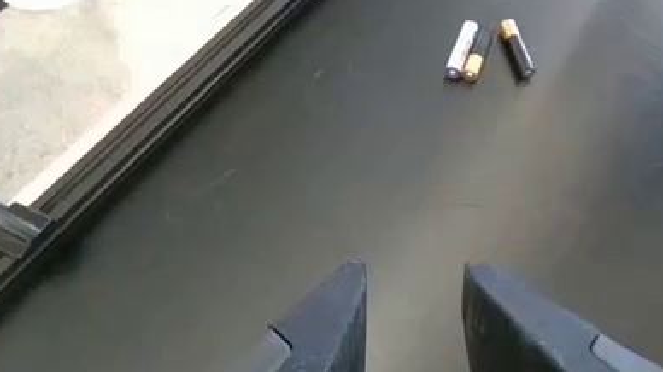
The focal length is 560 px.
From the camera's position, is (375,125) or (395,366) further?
(375,125)

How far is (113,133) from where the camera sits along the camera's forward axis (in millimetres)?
322

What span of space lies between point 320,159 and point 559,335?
0.865 feet

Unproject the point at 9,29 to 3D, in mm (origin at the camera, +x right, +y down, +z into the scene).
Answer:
(-875, -426, 1559)

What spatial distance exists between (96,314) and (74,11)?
1.52 meters

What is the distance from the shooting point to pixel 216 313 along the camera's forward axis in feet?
0.95

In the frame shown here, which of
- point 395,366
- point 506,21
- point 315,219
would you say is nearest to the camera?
point 395,366

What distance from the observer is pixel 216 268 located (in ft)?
0.99

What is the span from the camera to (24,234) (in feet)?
0.94

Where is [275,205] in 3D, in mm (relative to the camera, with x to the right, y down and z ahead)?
(-31, 11, 317)

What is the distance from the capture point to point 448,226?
0.996ft

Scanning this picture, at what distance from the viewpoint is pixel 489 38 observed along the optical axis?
357 millimetres

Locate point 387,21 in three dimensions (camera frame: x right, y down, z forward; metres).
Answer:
(0.039, -0.113, 0.379)

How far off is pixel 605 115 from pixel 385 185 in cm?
14.6

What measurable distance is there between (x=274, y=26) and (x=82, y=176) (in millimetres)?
151

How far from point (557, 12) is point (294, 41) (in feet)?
0.60

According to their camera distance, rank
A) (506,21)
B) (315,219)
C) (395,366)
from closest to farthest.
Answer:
(395,366), (315,219), (506,21)

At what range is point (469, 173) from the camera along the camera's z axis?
0.32 metres

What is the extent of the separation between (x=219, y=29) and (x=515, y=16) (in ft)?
0.65

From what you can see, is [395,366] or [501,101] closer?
[395,366]

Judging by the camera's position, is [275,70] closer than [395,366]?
No

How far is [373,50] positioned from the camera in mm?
367

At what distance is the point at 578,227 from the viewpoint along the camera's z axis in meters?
0.30
